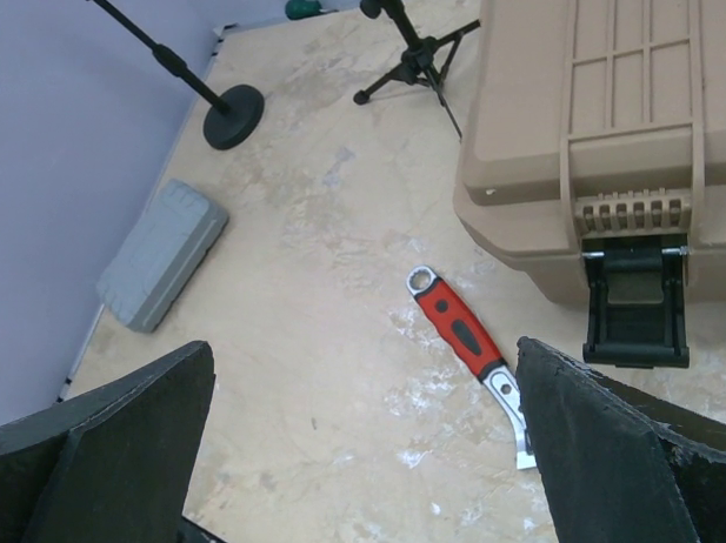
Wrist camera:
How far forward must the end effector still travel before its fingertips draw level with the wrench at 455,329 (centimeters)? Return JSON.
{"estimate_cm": 21}
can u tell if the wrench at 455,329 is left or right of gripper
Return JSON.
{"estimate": "right"}
